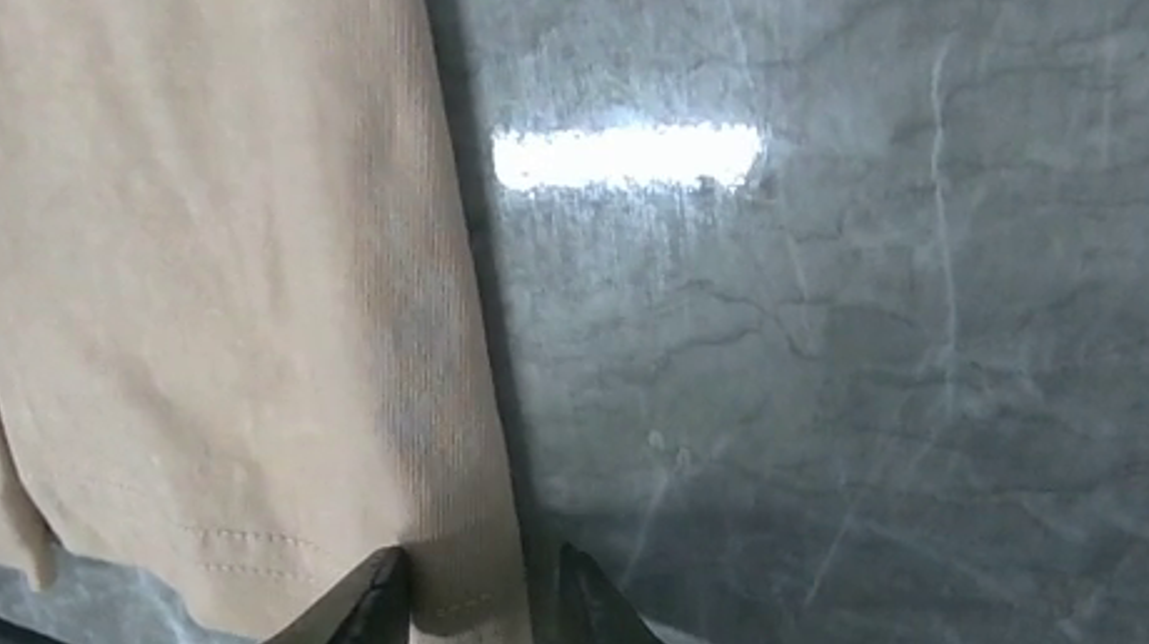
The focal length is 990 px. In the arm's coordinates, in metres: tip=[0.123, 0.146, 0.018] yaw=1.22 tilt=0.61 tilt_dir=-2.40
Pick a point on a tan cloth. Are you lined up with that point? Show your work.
Tan cloth: at (153, 78)
Going straight down, the gripper lands at: (479, 571)
Gap right in the image ≈ -0.060 m
Gap up in the image ≈ 0.063 m
Image right, in the arm's axes = (cos(yaw), sin(yaw)) = (cos(1.22), sin(1.22)) = (0.344, 0.939)
Image up, in the arm's axes = (-sin(yaw), cos(yaw)) = (-0.939, 0.344)
Move = gap right · image right + gap up · image up = -0.060 · (0.344, 0.939) + 0.063 · (-0.939, 0.344) = (-0.080, -0.035) m
Goal = tip + move = (0.123, 0.146) + (-0.080, -0.035) = (0.043, 0.111) m
Length of the move = √((-0.080)² + (-0.035)²) = 0.087 m
Lined up (within 0.02 m)? 0.087 ≥ 0.02, so no
